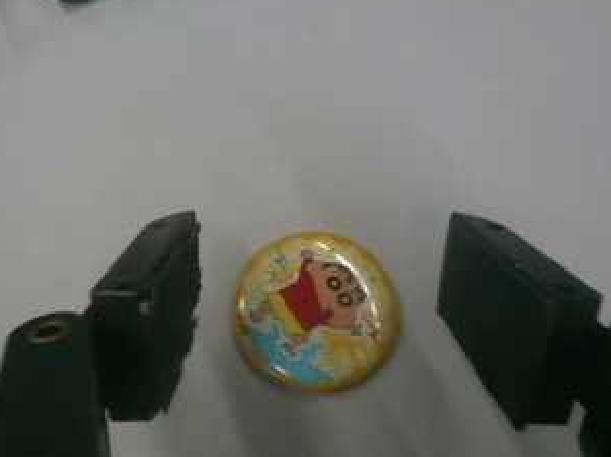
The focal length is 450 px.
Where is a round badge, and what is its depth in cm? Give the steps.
Location: (316, 318)
Opposite edges: (234, 311), (398, 311)
Size in pixels = 398 - 234 = 164 px
Actual size ≈ 4.4 cm
Distance = focal length * actual size / size in pixels = 450 * 4.4 / 164 = 12.1 cm
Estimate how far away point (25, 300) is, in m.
0.13
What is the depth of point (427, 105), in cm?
16.5
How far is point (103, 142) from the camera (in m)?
0.16
